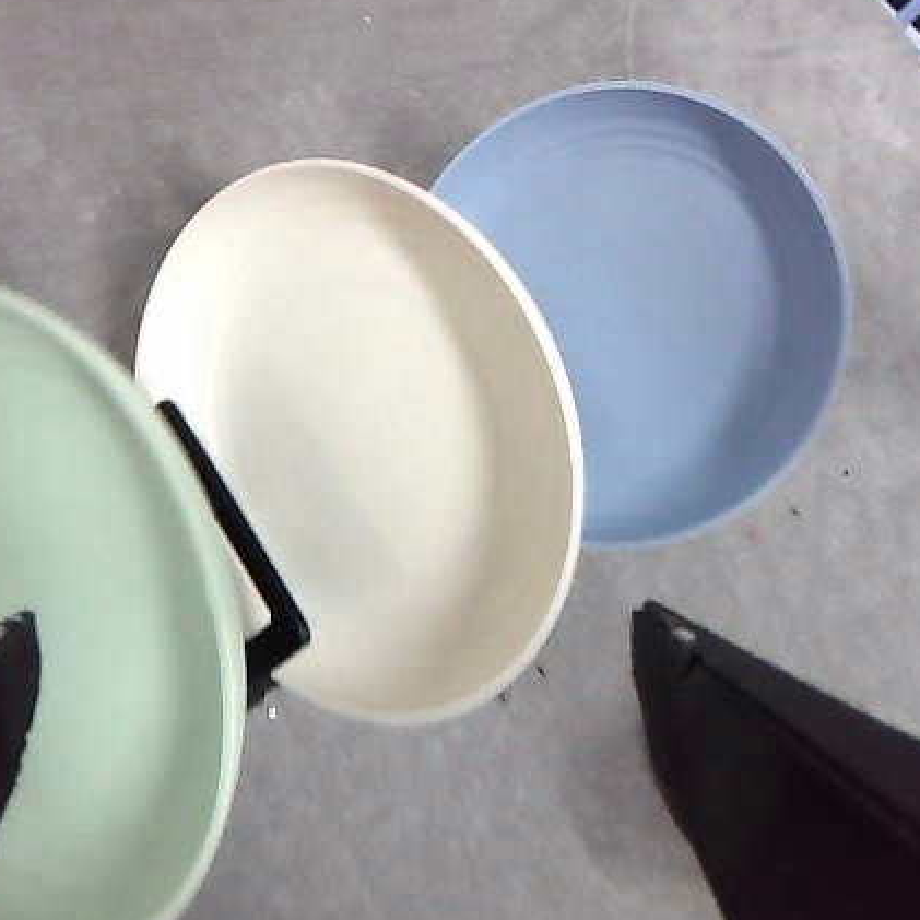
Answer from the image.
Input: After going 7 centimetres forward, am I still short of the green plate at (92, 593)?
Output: Yes.
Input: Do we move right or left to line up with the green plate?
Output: Left.
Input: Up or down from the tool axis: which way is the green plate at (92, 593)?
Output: Down.
